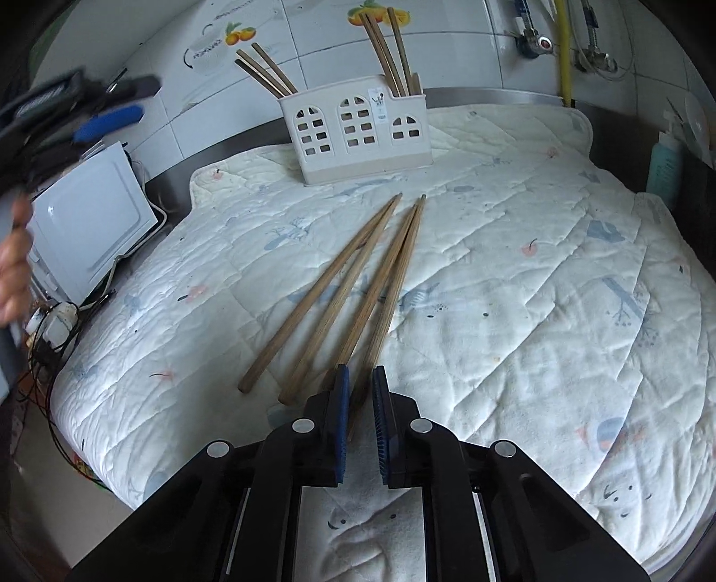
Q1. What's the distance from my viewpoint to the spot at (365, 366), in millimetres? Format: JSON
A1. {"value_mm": 137}

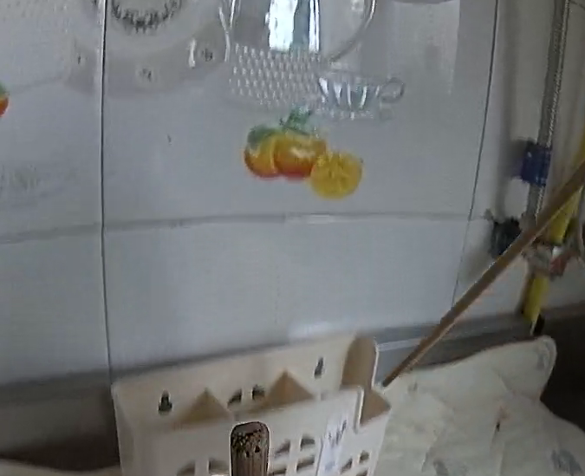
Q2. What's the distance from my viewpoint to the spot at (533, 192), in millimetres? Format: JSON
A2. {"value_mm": 481}

